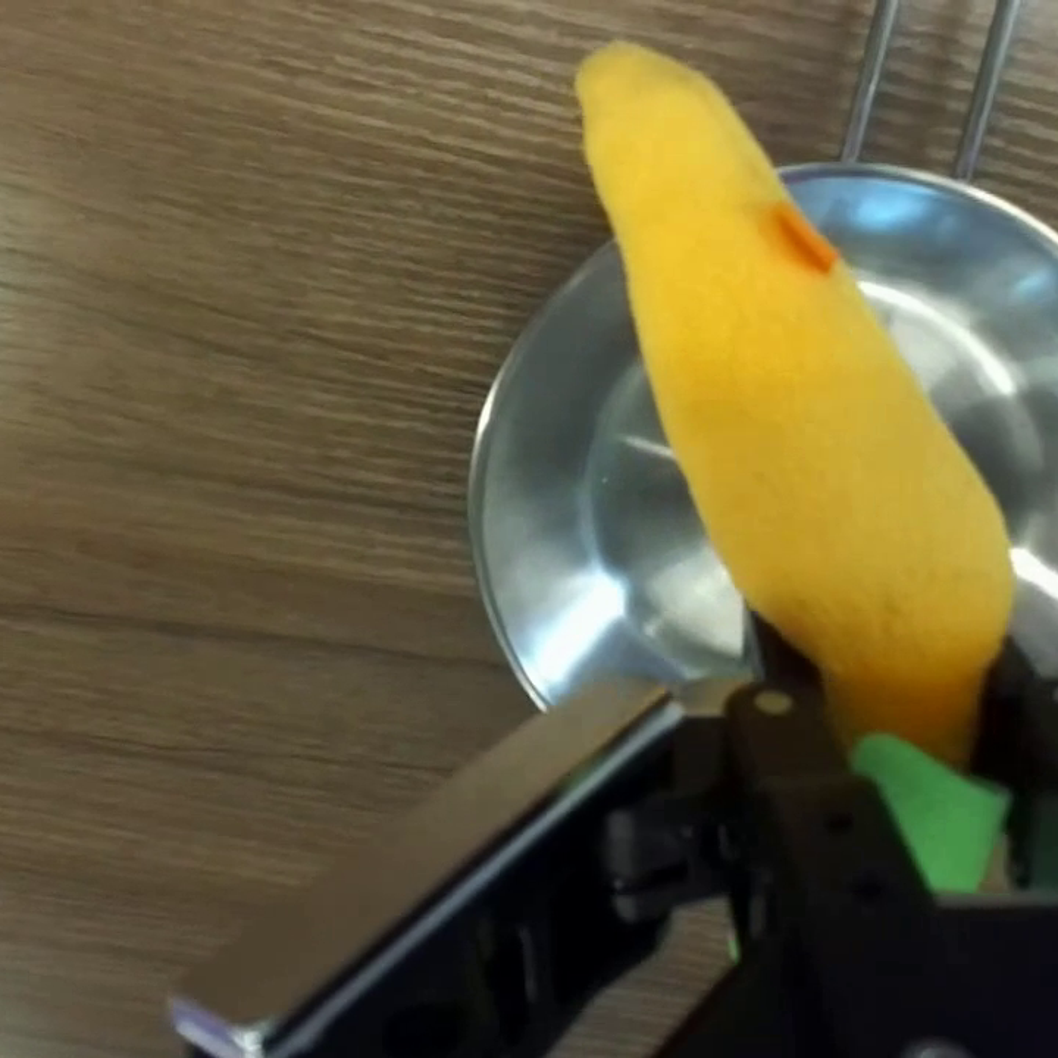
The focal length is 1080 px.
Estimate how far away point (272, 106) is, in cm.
21.7
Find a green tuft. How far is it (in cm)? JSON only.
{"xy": [935, 808], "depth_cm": 9.9}
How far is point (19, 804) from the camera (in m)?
0.281
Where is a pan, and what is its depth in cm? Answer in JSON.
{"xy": [616, 617], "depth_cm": 24.8}
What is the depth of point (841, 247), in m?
0.207
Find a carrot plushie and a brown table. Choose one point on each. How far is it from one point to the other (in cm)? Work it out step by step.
Carrot plushie: pixel (813, 428), depth: about 14.6 cm
Brown table: pixel (71, 443), depth: about 24.5 cm
Difference in the image plane: about 15.7 cm
Depth difference = 24.5 - 14.6 = 9.9 cm
Distance = sqrt(difference in the image plane^2 + depth difference^2) = sqrt(15.7^2 + 9.9^2) = 18.6 cm
